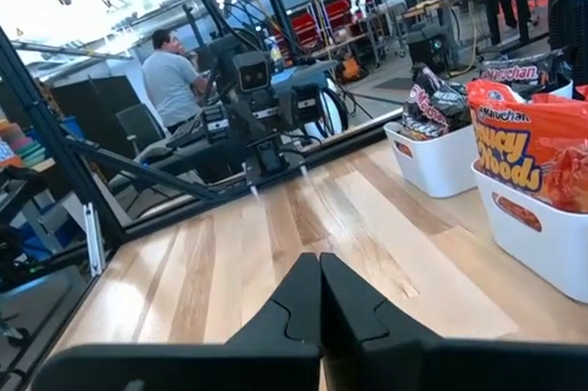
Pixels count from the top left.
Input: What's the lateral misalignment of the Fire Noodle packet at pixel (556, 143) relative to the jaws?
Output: 16.0 cm to the right
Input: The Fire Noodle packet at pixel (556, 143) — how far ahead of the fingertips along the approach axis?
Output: Roughly 12.9 cm
